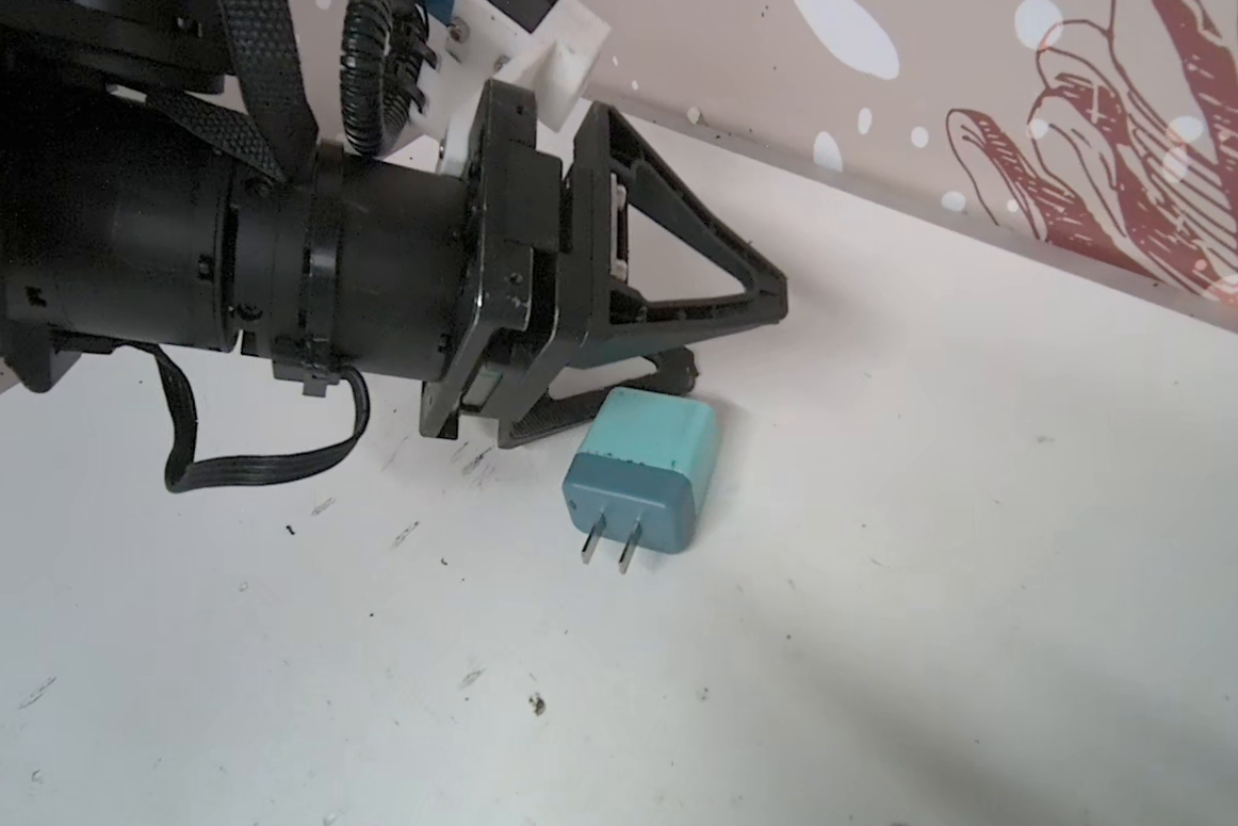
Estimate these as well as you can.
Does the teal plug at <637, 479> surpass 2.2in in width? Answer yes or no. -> no
